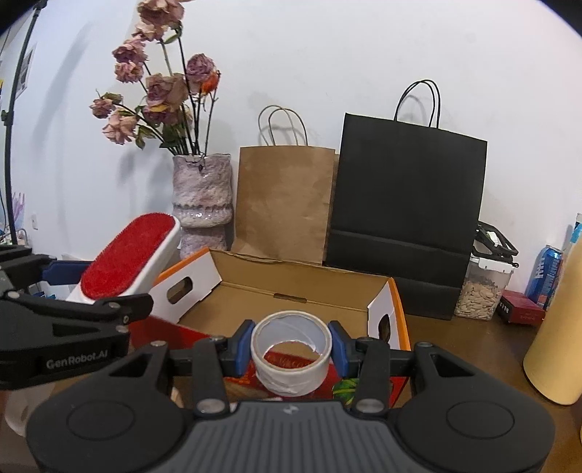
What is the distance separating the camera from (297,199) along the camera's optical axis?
48.8 cm

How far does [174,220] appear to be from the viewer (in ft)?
0.762

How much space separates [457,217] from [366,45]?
0.386 m

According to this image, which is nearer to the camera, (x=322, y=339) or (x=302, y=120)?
(x=322, y=339)

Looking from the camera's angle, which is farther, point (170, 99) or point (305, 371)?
point (170, 99)

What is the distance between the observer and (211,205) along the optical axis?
0.502 meters

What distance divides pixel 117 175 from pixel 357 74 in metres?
0.723

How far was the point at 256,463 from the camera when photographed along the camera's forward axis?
39 mm

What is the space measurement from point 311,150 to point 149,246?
1.187 feet

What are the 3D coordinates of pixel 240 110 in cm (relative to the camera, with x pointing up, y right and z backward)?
(33.6, -11.5, -52.2)

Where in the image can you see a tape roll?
[291, 354]

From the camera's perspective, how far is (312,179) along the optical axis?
473 millimetres

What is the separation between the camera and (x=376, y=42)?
392mm

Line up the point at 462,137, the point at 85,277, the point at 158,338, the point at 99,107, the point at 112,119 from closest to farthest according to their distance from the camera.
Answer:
the point at 85,277, the point at 158,338, the point at 462,137, the point at 112,119, the point at 99,107

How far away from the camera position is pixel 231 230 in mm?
602

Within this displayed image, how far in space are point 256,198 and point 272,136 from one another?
0.139 metres

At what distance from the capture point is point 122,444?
3.6 centimetres

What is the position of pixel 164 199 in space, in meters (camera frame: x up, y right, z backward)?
(0.171, -0.341, -0.655)
